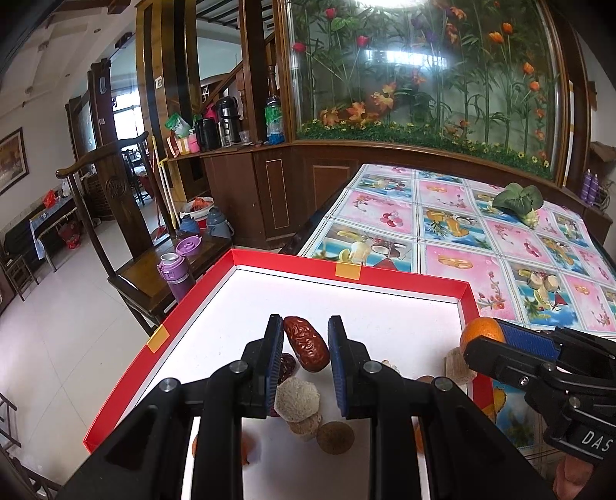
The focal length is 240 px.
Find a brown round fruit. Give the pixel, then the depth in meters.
(334, 437), 0.11 m
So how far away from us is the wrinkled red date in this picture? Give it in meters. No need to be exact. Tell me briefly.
Looks like 0.11 m.
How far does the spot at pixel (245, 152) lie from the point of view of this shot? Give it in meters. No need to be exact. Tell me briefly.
Maybe 1.29 m.
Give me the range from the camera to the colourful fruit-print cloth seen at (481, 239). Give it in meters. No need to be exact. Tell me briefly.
The depth is 0.32 m.
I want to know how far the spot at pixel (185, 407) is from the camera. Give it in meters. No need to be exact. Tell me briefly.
Roughly 0.06 m.
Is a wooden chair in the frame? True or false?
True
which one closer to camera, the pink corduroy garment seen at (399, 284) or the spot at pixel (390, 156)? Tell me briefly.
I don't see the pink corduroy garment anywhere in the frame.
